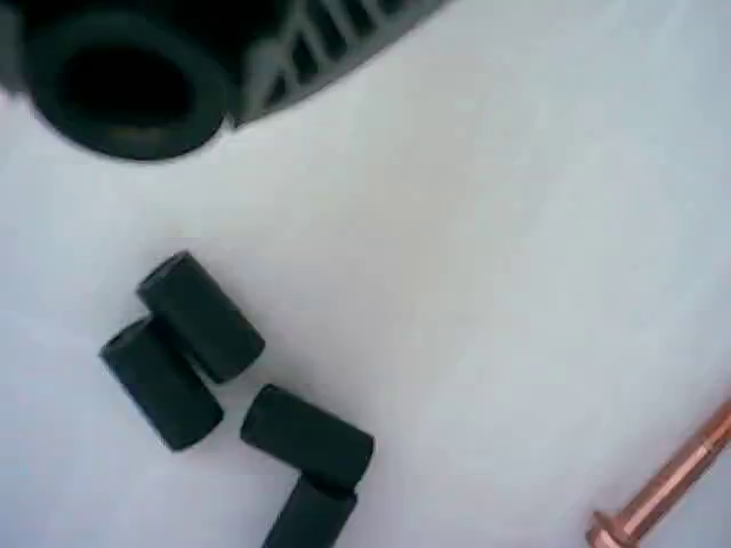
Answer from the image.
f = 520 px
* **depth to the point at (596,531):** 270 millimeters
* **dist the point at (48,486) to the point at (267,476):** 124 millimeters
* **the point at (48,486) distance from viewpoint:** 291 millimeters
